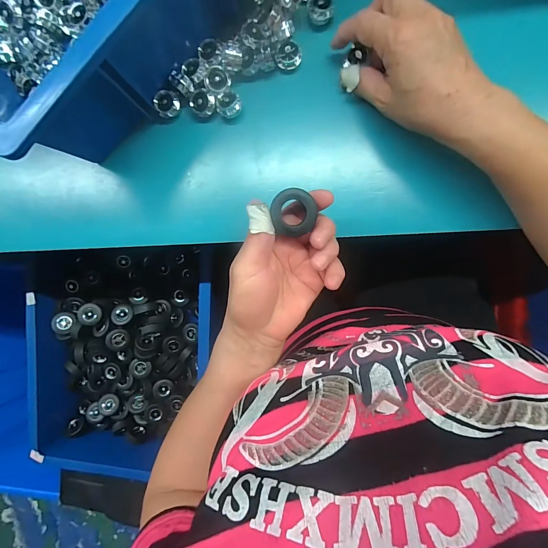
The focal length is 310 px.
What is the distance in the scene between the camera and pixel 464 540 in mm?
130

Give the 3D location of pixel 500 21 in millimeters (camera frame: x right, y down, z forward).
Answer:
(232, -259, 321)

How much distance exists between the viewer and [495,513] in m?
0.134

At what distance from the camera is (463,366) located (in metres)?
0.207

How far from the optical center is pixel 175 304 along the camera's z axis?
0.551 m

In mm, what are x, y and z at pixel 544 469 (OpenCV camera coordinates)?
(122, 88, 141)

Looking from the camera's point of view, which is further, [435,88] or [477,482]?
[435,88]

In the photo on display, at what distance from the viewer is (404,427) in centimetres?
18.4

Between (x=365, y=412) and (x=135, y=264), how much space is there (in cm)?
46.6

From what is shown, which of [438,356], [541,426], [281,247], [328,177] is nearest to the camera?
[541,426]

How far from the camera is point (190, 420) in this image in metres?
0.300

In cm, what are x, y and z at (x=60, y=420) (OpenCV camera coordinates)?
(-37.7, 25.9, 55.5)

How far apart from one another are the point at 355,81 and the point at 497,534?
0.321 meters

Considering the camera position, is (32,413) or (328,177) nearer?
(328,177)

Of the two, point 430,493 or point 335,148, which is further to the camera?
point 335,148

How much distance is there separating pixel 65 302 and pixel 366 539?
56.1 cm

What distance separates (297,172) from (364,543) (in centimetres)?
28.2

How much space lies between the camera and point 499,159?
234 millimetres

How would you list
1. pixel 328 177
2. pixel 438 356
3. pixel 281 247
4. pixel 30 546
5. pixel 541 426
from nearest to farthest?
pixel 541 426
pixel 438 356
pixel 281 247
pixel 328 177
pixel 30 546

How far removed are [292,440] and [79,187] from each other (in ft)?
1.068

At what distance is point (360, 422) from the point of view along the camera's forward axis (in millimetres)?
196

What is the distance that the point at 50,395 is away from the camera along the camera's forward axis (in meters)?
0.539

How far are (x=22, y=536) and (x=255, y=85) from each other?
1841 mm
